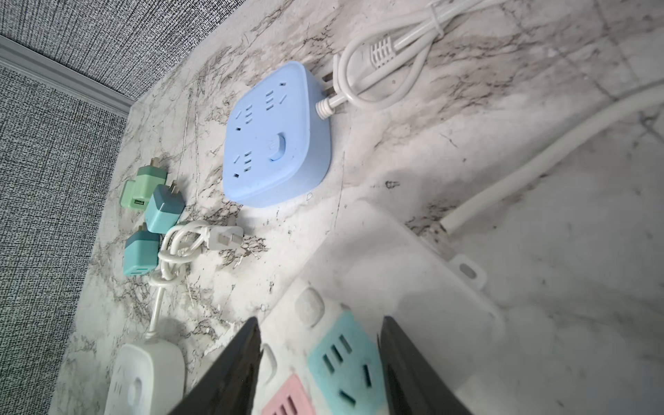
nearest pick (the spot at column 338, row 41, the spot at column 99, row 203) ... spot at column 338, row 41
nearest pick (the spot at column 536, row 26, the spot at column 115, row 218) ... spot at column 536, row 26
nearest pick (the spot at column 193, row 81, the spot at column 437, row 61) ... spot at column 437, row 61
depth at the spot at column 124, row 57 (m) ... 0.471
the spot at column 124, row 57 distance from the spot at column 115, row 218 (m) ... 0.305
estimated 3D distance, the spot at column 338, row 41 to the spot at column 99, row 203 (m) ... 0.650
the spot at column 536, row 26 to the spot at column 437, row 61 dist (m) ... 0.045
